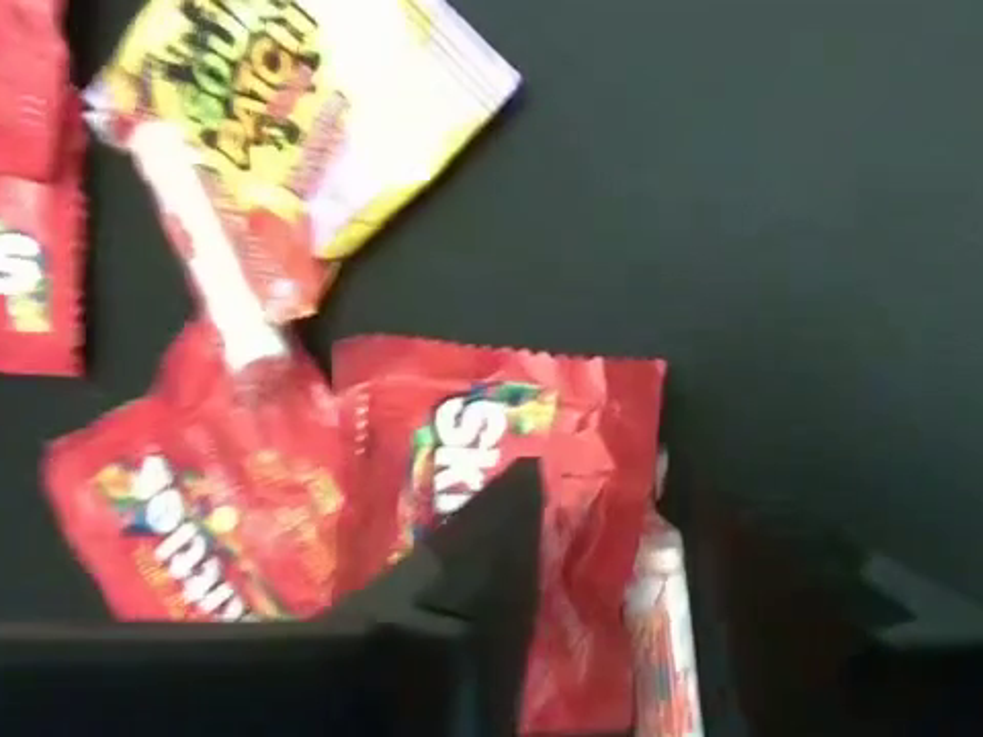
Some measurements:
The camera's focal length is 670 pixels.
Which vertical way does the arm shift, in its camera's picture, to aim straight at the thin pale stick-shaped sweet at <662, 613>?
Down.
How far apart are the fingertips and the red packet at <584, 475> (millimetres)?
12 millimeters.
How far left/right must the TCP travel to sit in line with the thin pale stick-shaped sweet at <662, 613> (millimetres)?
Right: 6 millimeters.
